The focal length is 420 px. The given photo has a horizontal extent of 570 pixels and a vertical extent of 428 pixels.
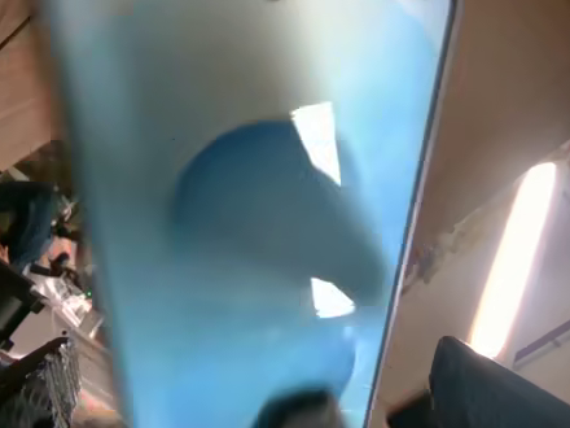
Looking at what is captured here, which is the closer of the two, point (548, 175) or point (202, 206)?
point (202, 206)

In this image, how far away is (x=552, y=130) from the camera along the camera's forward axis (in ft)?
2.866

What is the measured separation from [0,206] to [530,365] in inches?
109.69

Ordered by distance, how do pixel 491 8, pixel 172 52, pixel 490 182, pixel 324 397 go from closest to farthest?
pixel 172 52 → pixel 324 397 → pixel 491 8 → pixel 490 182

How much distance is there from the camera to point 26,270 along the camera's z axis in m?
1.637

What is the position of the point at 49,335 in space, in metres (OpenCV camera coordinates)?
(-0.248, 0.128, 0.427)

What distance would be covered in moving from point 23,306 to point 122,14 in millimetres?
452

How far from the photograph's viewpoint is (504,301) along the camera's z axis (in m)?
2.264

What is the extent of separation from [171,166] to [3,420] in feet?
0.161

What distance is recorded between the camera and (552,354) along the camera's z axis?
242.3 cm

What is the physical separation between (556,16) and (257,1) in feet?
3.016

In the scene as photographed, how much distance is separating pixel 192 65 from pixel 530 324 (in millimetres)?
2899

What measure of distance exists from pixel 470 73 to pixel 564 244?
2.169m

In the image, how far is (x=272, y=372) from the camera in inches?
4.02

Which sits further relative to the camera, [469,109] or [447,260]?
[447,260]

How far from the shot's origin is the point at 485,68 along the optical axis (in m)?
0.811

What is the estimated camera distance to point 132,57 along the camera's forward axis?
64 millimetres

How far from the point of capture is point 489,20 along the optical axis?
0.772 meters

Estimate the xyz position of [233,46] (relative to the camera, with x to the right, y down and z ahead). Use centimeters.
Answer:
(-0.8, -2.7, 6.8)

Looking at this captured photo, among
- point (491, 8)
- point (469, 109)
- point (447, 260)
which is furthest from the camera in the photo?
point (447, 260)

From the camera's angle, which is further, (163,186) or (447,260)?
(447,260)

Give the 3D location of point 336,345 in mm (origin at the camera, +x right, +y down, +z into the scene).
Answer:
(12, 32, 103)

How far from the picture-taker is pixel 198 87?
0.226 feet
